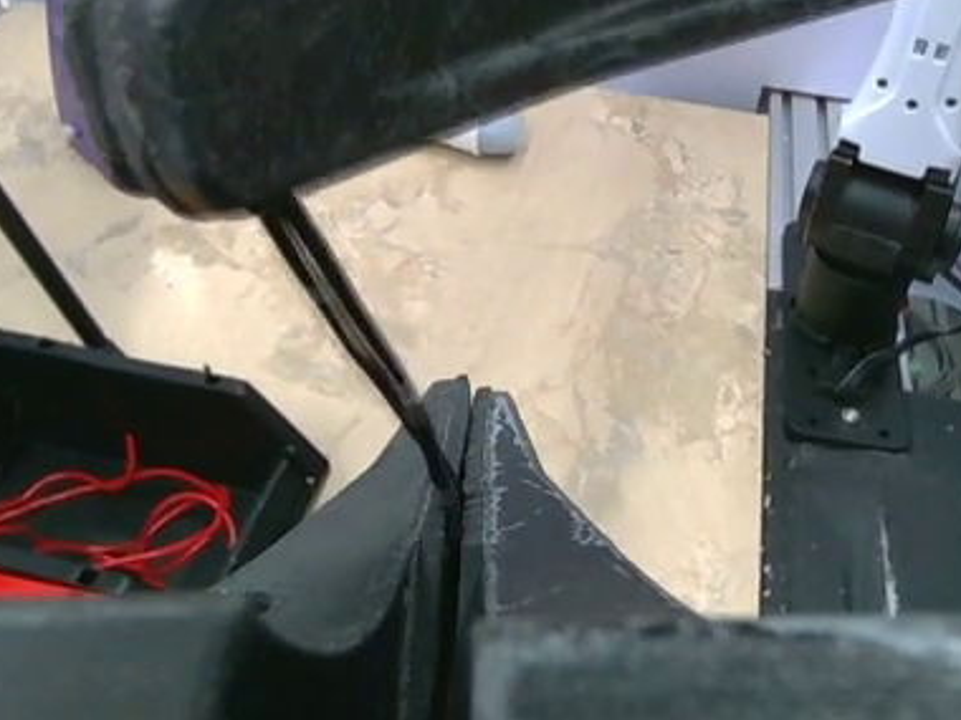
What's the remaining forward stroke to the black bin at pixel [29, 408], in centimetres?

In the gripper's forward direction, the gap from the tips to the black bin at pixel [29, 408] measures 19.8 centimetres.

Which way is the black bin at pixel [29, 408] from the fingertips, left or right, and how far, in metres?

Laterally, the black bin at pixel [29, 408] lies away from the gripper tips by 0.248 metres to the left.

